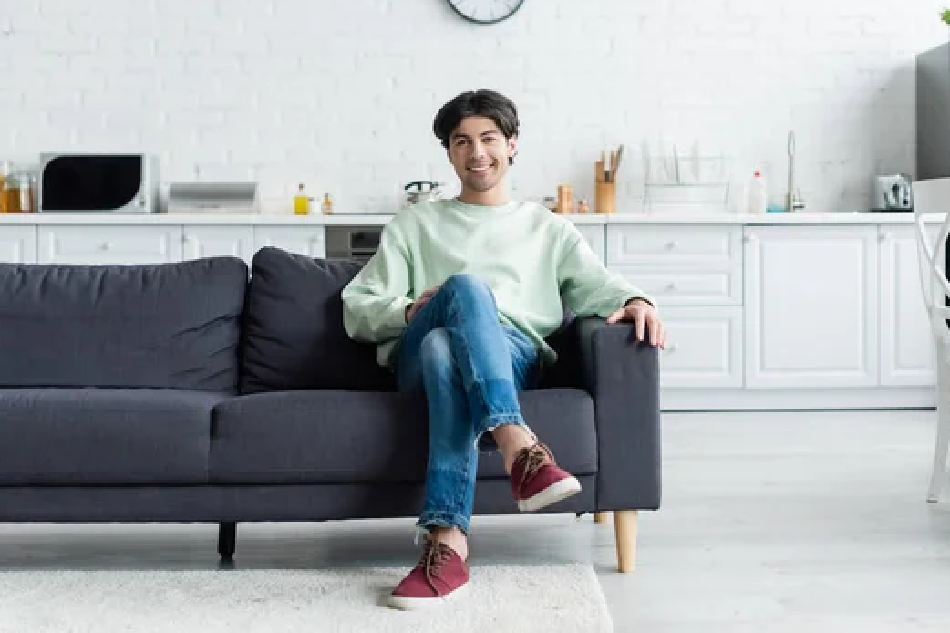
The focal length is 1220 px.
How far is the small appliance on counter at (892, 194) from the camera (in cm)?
560.2
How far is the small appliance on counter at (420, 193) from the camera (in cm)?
553.9
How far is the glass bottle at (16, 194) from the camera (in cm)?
544.5
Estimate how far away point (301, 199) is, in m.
5.500
